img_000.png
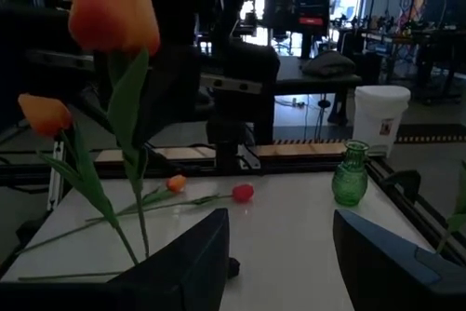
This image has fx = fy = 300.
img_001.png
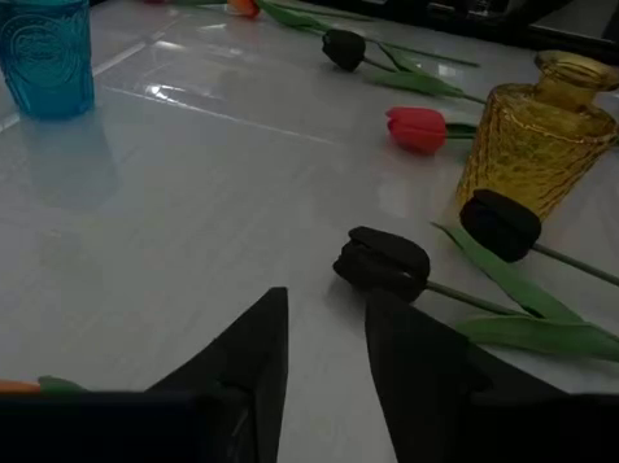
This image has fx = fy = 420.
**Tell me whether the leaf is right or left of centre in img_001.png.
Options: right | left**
right

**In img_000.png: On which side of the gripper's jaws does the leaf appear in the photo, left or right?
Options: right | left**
right

